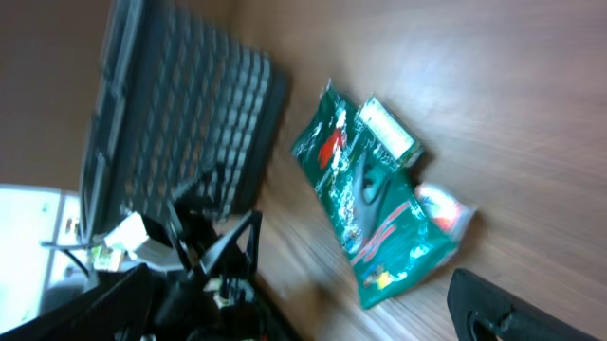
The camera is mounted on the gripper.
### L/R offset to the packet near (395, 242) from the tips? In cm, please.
Right 10.0 cm

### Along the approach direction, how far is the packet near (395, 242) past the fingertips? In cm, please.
19.6 cm

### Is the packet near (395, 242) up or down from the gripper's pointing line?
Down

